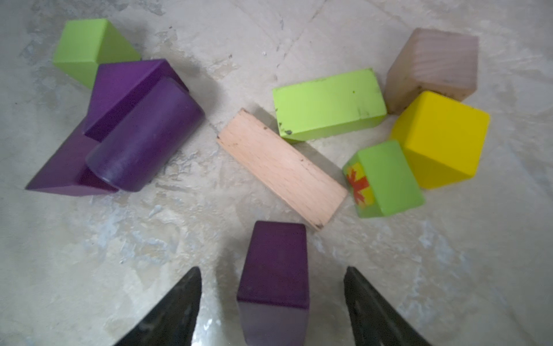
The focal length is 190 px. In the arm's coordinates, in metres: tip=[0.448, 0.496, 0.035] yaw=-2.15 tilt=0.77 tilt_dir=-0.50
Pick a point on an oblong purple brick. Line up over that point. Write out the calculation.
Oblong purple brick: at (273, 287)
Where the gripper would land: (274, 282)
Offset right in the image ~ 0.001 m
Offset up in the image ~ 0.001 m
Image right, in the arm's axes = (cos(yaw), sin(yaw)) = (cos(-2.15), sin(-2.15)) = (-0.547, -0.837)
Image up, in the arm's axes = (-sin(yaw), cos(yaw)) = (0.837, -0.547)
Move = offset right * image right + offset up * image up = 0.001 * (-0.547, -0.837) + 0.001 * (0.837, -0.547) = (0.000, -0.001) m
Goal = tip + move = (0.448, 0.496) + (0.000, -0.001) = (0.448, 0.495) m
Length of the move = sqrt(0.000**2 + (-0.001)**2) = 0.001 m
Lined up before moving (within 0.02 m)? 0.001 < 0.02, so yes
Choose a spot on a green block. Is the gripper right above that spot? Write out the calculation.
Green block: at (86, 45)
Where the gripper would land: (274, 282)
Offset right in the image ~ -0.113 m
Offset up in the image ~ 0.120 m
Image right, in the arm's axes = (cos(yaw), sin(yaw)) = (cos(-2.15), sin(-2.15)) = (-0.547, -0.837)
Image up, in the arm's axes = (-sin(yaw), cos(yaw)) = (0.837, -0.547)
Move = offset right * image right + offset up * image up = -0.113 * (-0.547, -0.837) + 0.120 * (0.837, -0.547) = (0.162, 0.029) m
Goal = tip + move = (0.448, 0.496) + (0.162, 0.029) = (0.610, 0.525) m
Length of the move = sqrt(0.162**2 + 0.029**2) = 0.165 m
Lined up (within 0.02 m)? 0.165 >= 0.02, so no
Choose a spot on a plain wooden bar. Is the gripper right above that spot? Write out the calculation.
Plain wooden bar: at (281, 167)
Where the gripper would land: (274, 282)
Offset right in the image ~ 0.004 m
Offset up in the image ~ 0.053 m
Image right, in the arm's axes = (cos(yaw), sin(yaw)) = (cos(-2.15), sin(-2.15)) = (-0.547, -0.837)
Image up, in the arm's axes = (-sin(yaw), cos(yaw)) = (0.837, -0.547)
Move = offset right * image right + offset up * image up = 0.004 * (-0.547, -0.837) + 0.053 * (0.837, -0.547) = (0.042, -0.032) m
Goal = tip + move = (0.448, 0.496) + (0.042, -0.032) = (0.490, 0.464) m
Length of the move = sqrt(0.042**2 + (-0.032)**2) = 0.053 m
Lined up (within 0.02 m)? 0.053 >= 0.02, so no
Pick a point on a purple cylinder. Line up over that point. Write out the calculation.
Purple cylinder: at (143, 134)
Where the gripper would land: (274, 282)
Offset right in the image ~ -0.068 m
Offset up in the image ~ 0.066 m
Image right, in the arm's axes = (cos(yaw), sin(yaw)) = (cos(-2.15), sin(-2.15)) = (-0.547, -0.837)
Image up, in the arm's axes = (-sin(yaw), cos(yaw)) = (0.837, -0.547)
Move = offset right * image right + offset up * image up = -0.068 * (-0.547, -0.837) + 0.066 * (0.837, -0.547) = (0.092, 0.021) m
Goal = tip + move = (0.448, 0.496) + (0.092, 0.021) = (0.540, 0.517) m
Length of the move = sqrt(0.092**2 + 0.021**2) = 0.094 m
Lined up before moving (within 0.02 m)? 0.094 >= 0.02, so no
